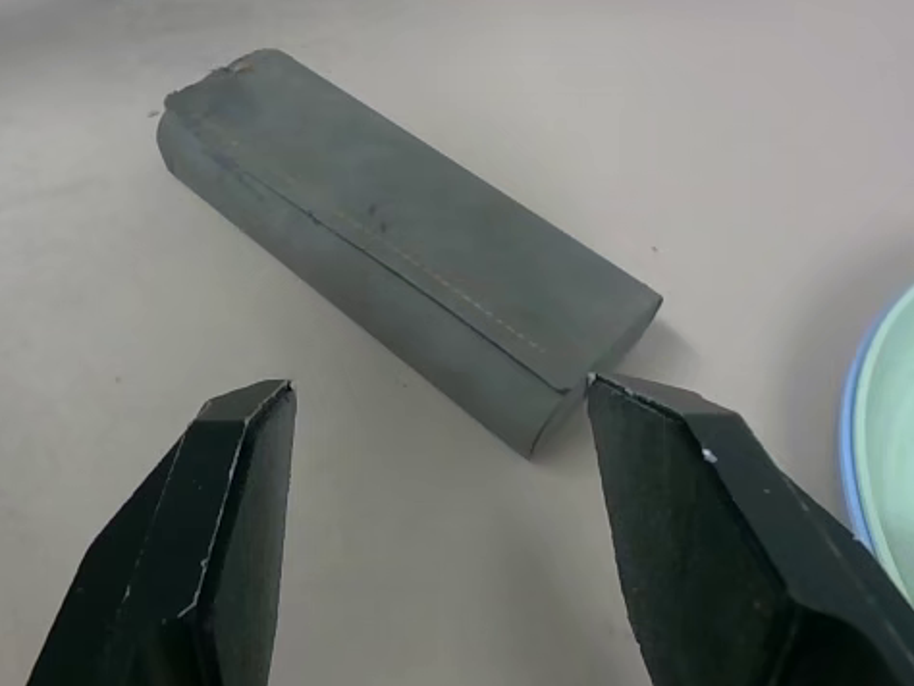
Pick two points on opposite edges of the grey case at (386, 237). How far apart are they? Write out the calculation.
True size ~ 4.9 cm
Opposite edges: (334, 303), (450, 159)
Size in pixels = sqrt((450 - 334)**2 + (303 - 159)**2) = 185 px
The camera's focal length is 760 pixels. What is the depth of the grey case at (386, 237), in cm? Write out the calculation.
Depth = focal length * true size / size in pixels = 760 * 4.9 / 185 = 20.1 cm
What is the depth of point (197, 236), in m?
0.222
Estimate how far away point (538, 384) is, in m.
0.162
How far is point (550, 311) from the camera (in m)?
0.172
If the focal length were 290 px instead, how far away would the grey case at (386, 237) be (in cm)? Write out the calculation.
Depth = focal length * true size / size in pixels = 290 * 4.9 / 185 = 7.7 cm
